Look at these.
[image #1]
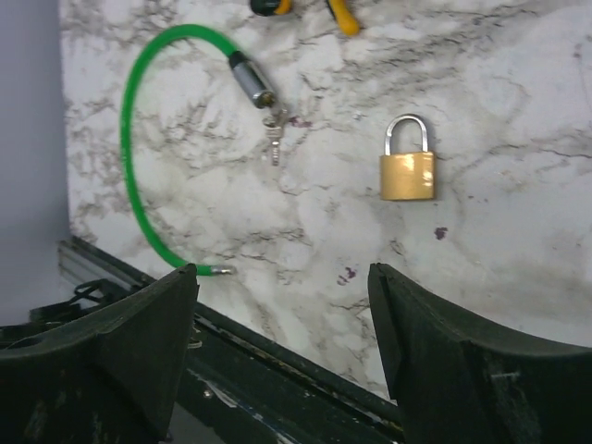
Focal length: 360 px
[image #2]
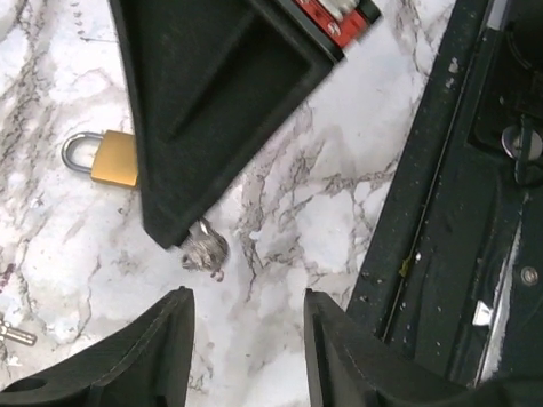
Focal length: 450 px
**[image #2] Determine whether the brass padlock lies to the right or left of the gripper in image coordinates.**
left

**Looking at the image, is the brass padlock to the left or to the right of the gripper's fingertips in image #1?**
right

